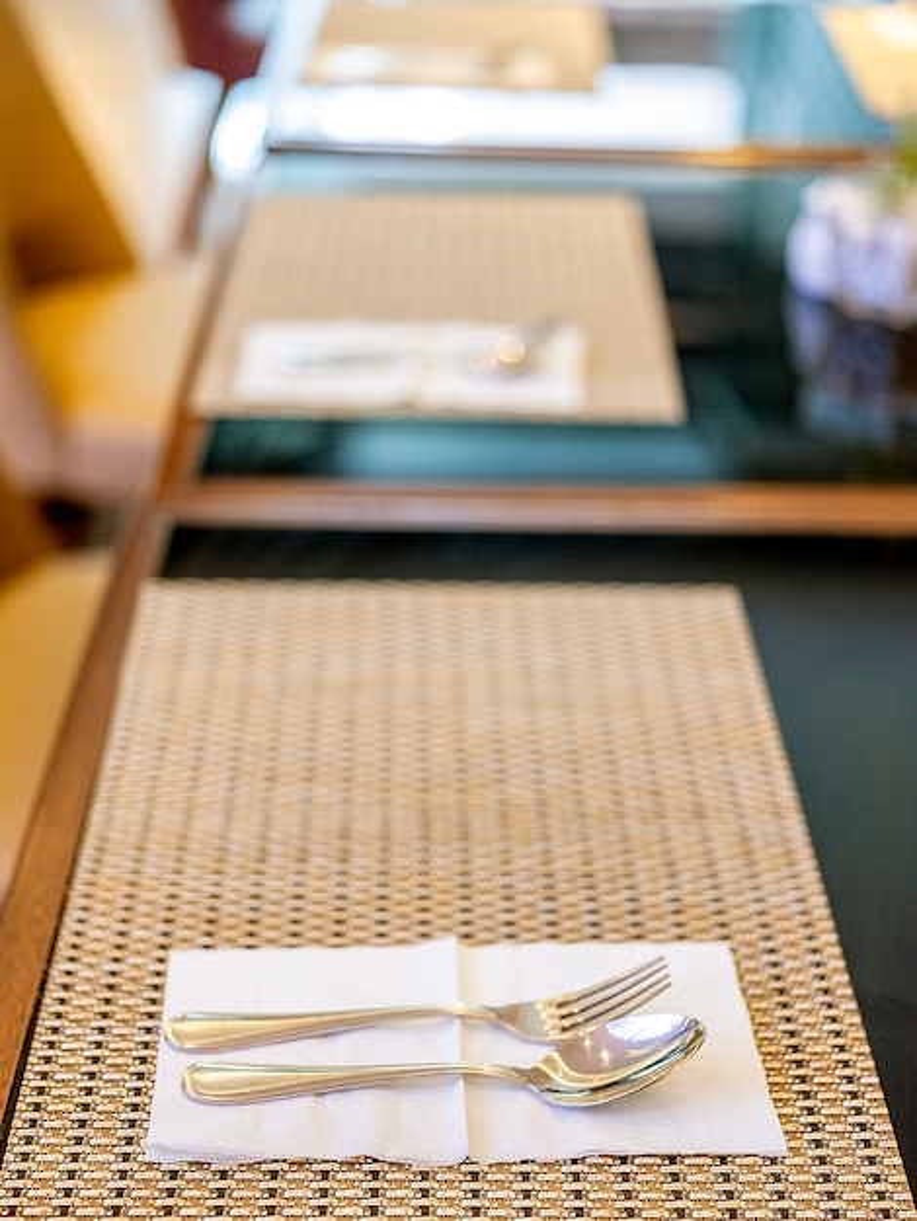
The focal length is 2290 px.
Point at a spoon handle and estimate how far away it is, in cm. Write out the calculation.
Pixel: (315, 1077)
Edges: (182, 1085), (518, 1069)
Apparent span = sqrt((518 - 182)**2 + (1085 - 1069)**2) = 336 px
True span ~ 12.4 cm
Distance = focal length * true span / apparent span = 2290 * 12.4 / 336 = 84.5 cm
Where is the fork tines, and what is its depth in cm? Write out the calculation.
Pixel: (611, 995)
Edges: (557, 1021), (668, 970)
Apparent span = sqrt((668 - 557)**2 + (1021 - 970)**2) = 122 px
True span ~ 4.7 cm
Distance = focal length * true span / apparent span = 2290 * 4.7 / 122 = 88.2 cm
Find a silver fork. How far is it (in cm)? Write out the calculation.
Pixel: (508, 1015)
Edges: (168, 1038), (668, 984)
Apparent span = sqrt((668 - 168)**2 + (1038 - 984)**2) = 503 px
True span ~ 19.1 cm
Distance = focal length * true span / apparent span = 2290 * 19.1 / 503 = 87.0 cm
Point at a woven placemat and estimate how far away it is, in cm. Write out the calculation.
Pixel: (455, 287)
Edges: (229, 272), (662, 299)
Apparent span = sqrt((662 - 229)**2 + (299 - 272)**2) = 434 px
True span ~ 27.4 cm
Distance = focal length * true span / apparent span = 2290 * 27.4 / 434 = 144.6 cm
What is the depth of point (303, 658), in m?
1.073
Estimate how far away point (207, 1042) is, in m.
0.861
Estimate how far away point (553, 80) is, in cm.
171.8
